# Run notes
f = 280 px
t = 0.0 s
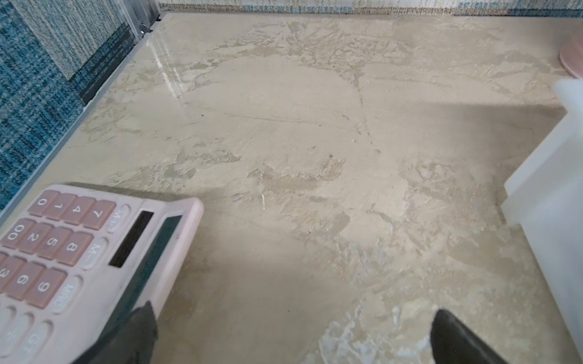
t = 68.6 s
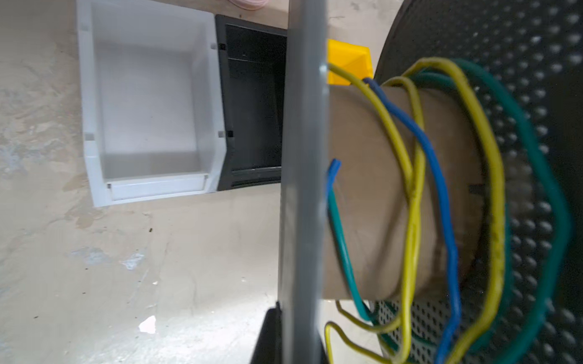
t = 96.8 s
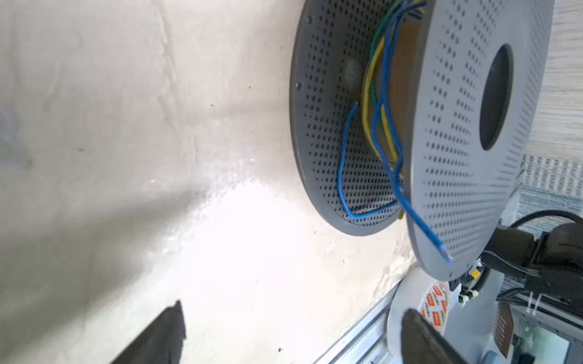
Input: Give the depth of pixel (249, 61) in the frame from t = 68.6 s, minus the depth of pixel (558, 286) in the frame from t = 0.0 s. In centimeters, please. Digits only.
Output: 24.3
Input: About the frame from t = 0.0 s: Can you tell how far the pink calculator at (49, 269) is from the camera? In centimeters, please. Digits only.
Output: 16.2
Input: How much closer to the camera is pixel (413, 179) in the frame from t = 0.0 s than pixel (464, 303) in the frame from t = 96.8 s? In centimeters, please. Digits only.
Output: 25.6
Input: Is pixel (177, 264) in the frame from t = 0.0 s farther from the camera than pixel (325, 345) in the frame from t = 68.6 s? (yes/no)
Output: No
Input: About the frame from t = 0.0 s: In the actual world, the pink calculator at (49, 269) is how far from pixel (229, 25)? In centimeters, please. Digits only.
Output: 30.4
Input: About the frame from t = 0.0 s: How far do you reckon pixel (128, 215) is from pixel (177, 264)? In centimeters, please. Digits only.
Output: 6.1
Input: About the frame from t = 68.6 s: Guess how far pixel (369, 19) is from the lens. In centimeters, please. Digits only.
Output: 54.6
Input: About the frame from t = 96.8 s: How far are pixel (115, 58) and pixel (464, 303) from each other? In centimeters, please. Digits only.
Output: 54.9
